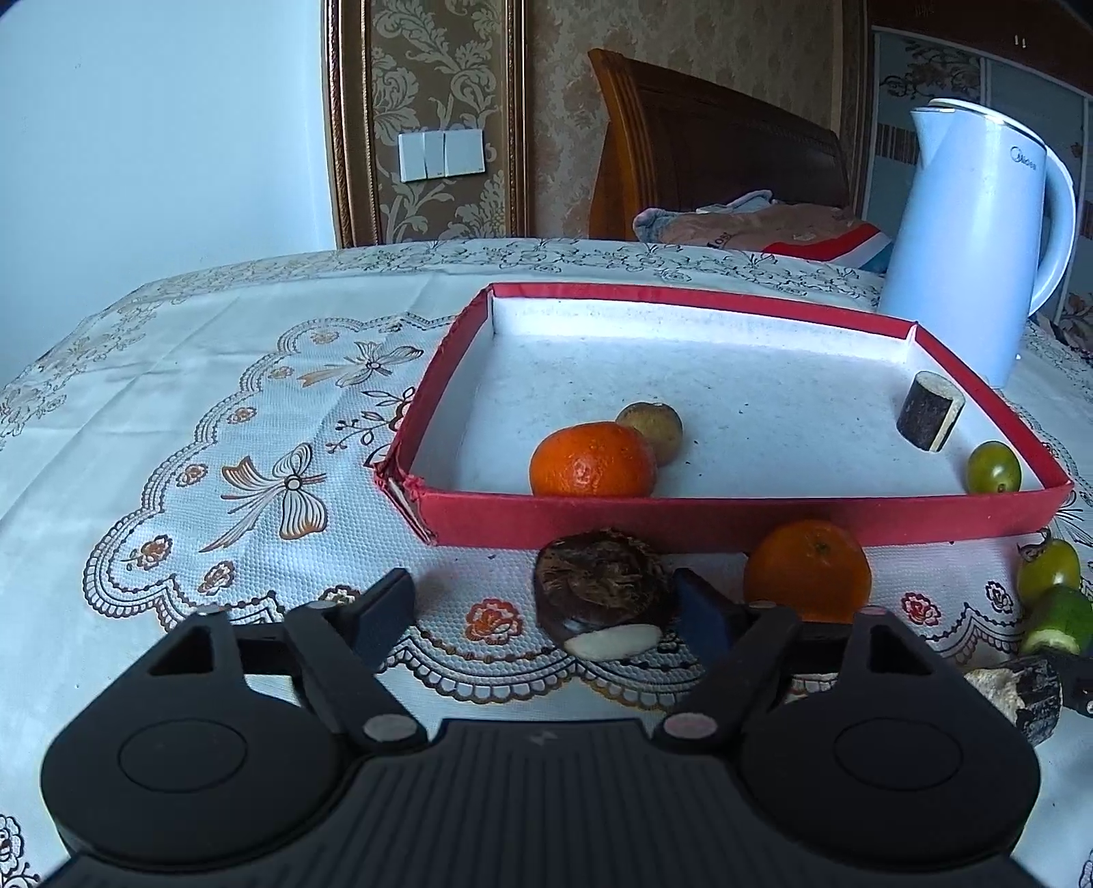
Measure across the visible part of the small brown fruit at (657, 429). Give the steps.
Actual span: about 2.7 cm
Edge pixels: (633, 404), (678, 451)
Span in pixels = sqrt((678 - 633)^2 + (451 - 404)^2) = 65 px
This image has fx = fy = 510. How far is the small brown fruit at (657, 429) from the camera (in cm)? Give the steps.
Distance from the camera = focal length * actual span / span in pixels = 510 * 2.7 / 65 = 21.2 cm
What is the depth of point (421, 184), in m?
0.806
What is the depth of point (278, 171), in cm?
66.4
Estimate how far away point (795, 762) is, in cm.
4.9
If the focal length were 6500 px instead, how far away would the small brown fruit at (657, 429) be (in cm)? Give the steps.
Distance from the camera = focal length * actual span / span in pixels = 6500 * 2.7 / 65 = 270.0 cm
